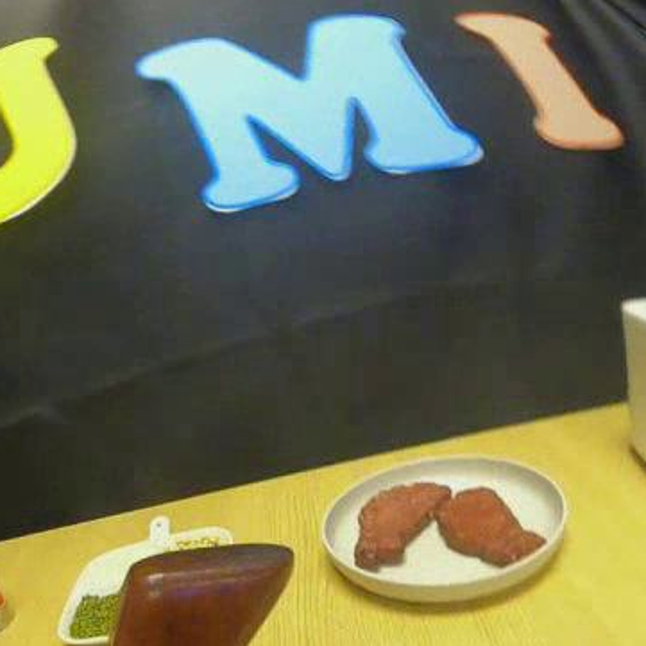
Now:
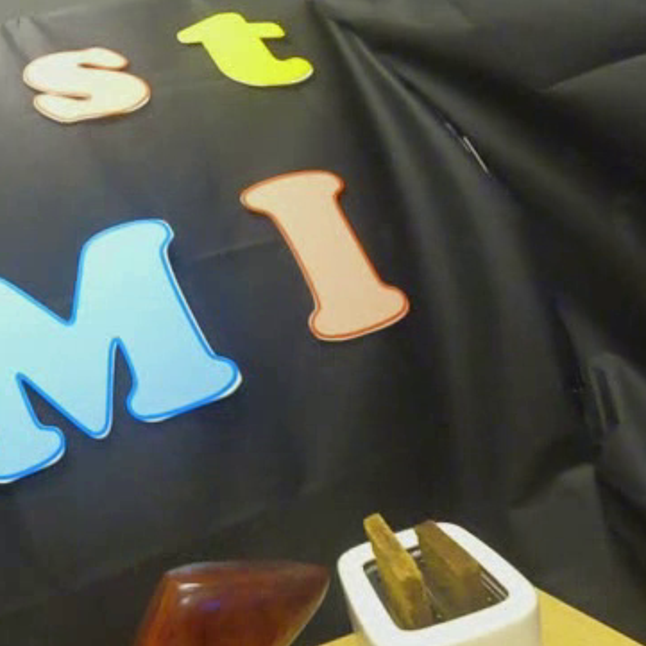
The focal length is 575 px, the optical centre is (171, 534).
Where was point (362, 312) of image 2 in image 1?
[582, 129]
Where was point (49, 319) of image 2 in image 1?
[279, 74]
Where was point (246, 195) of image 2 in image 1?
[461, 19]
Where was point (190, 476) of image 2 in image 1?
[427, 233]
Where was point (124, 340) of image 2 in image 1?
[361, 100]
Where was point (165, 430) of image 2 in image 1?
[405, 184]
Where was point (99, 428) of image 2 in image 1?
[336, 171]
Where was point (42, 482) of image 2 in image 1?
[270, 215]
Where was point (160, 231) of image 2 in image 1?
[387, 25]
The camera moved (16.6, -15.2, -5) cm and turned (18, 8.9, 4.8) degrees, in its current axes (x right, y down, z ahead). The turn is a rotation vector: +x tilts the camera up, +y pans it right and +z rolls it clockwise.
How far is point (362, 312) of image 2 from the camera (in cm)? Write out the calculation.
Same point in image 1: (582, 129)
Lens distortion: too large to triangulate
Depth: about 74.4 cm
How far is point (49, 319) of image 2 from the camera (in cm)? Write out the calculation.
Same point in image 1: (279, 74)
Lens distortion: too large to triangulate
Depth: about 72.3 cm
